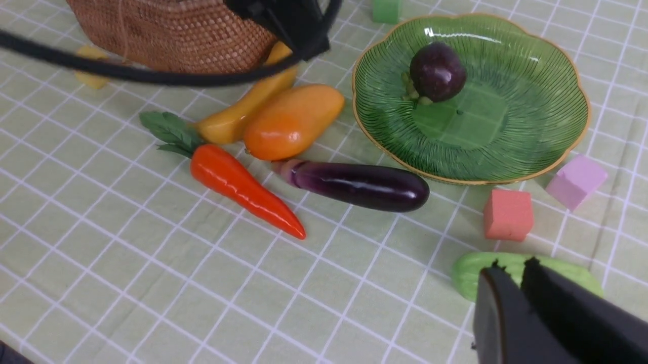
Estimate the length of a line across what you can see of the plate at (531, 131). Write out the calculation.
Physical size ≈ 24.7 cm
Edges: (353, 106), (584, 94)
Size in the image = √((584 − 353)² + (106 − 94)²) = 231 px
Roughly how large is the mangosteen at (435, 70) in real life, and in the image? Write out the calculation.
Physical size ≈ 6.2 cm
Edges: (423, 47), (450, 98)
Size in the image = √((450 − 423)² + (98 − 47)²) = 58 px
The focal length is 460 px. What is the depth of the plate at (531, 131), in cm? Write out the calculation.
Depth = focal length × physical size ÷ size in the image = 460 × 24.7 ÷ 231 = 49.2 cm
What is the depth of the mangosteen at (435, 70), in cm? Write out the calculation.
Depth = focal length × physical size ÷ size in the image = 460 × 6.2 ÷ 58 = 49.2 cm
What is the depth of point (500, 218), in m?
0.42
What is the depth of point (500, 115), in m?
0.53
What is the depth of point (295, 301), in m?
0.42
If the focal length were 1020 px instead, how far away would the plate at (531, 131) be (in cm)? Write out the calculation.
Depth = focal length × physical size ÷ size in the image = 1020 × 24.7 ÷ 231 = 109.1 cm
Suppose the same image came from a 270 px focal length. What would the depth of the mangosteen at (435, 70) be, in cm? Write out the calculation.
Depth = focal length × physical size ÷ size in the image = 270 × 6.2 ÷ 58 = 28.9 cm
